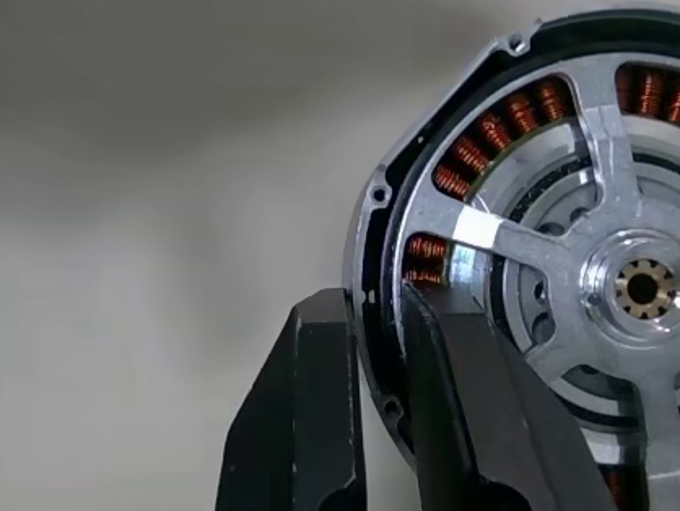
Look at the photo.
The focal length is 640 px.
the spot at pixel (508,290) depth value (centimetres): 10.4
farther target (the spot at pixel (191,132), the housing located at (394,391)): spot at pixel (191,132)
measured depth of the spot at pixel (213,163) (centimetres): 14.8
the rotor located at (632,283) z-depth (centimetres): 10.3
